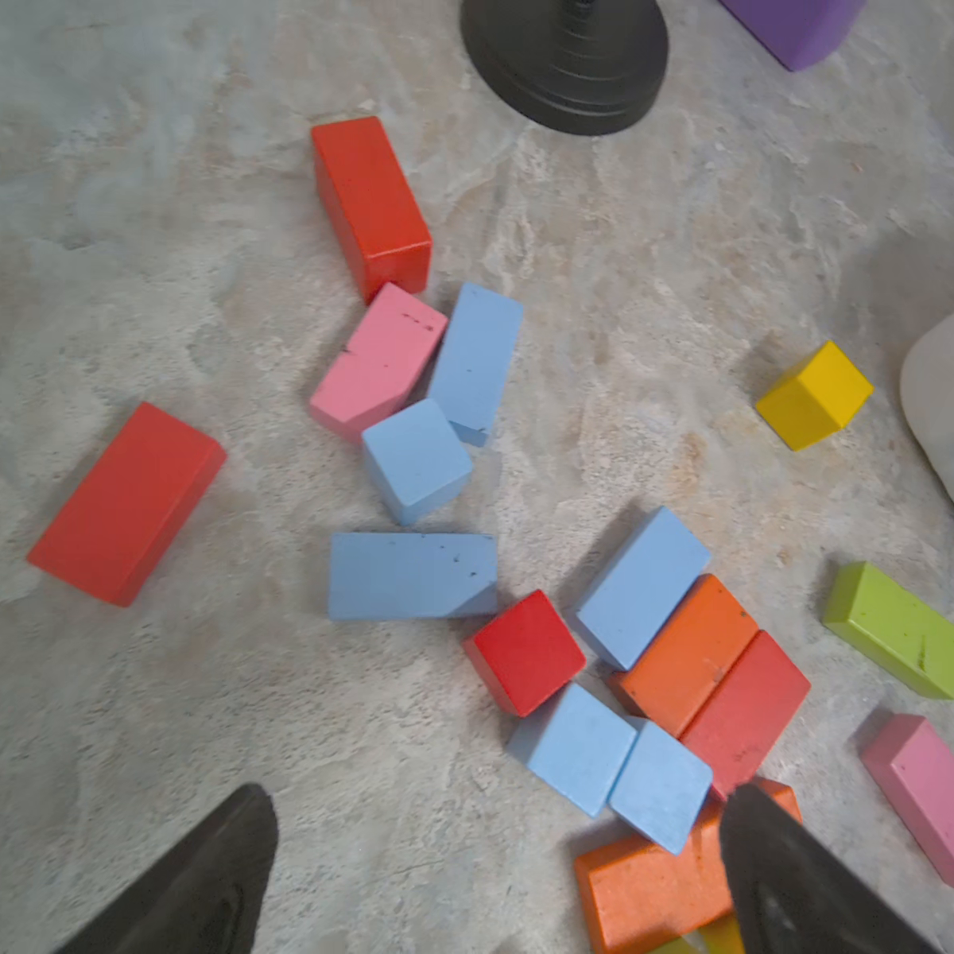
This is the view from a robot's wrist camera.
- If a robot told to pick up whichever of the blue cube at 573,740 or the light blue block at 393,574 is on the right grabbed the wrong one, which did it grab?
A) the blue cube B) the light blue block
- B
- If a sheet were pulled sideways across the picture so it covered the light blue block at 393,574 before the orange block at 663,690, which side would it come from, right or left?
A) left B) right
- A
- With a dark bar growing down from the image's top, would the blue cube at 573,740 stay uncovered longer than the light blue block at 393,574?
A) no B) yes
- B
